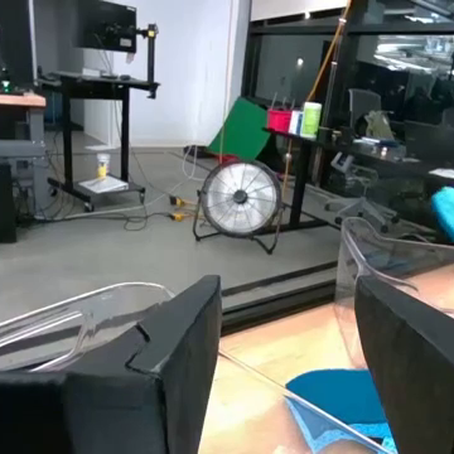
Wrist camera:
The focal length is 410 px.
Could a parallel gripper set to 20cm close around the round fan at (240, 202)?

no

